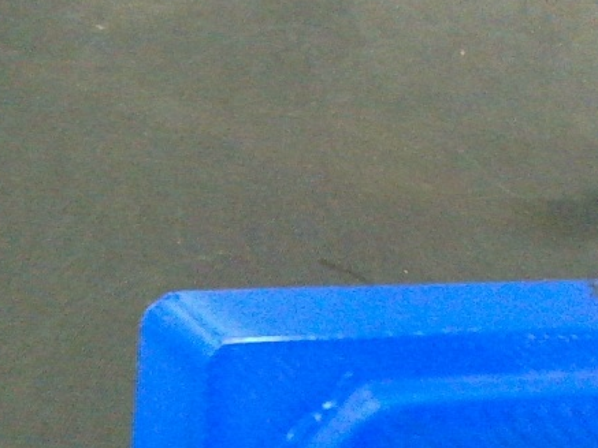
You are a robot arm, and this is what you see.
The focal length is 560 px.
If I'm looking through this camera, how far away is the blue bin seen at (412, 439)? Round it. Tell me briefly.
2 in.
How far is the surface at (13, 407) to the surface at (331, 18)? Round it. Answer in a sentence.
That's roughly 16 in.
Does the gap between the lens and the surface at (13, 407) exceed 4 in?
yes
Is the surface at (188, 183) nearer to the point the photo was taken from than the surface at (413, 100)?
yes
Please identify which of the surface at (508, 144) and the surface at (229, 310) is nearest the camera. Answer in a sentence.
The surface at (229, 310) sits closer.
Please compare the surface at (331, 18) and the surface at (182, 298) and say which is nearer to the camera. Answer in a sentence.
The surface at (182, 298) is closer.
Quick check: how far is the surface at (508, 144) from the surface at (182, 298)? Round it. Answer in a sentence.
I get 14 in.
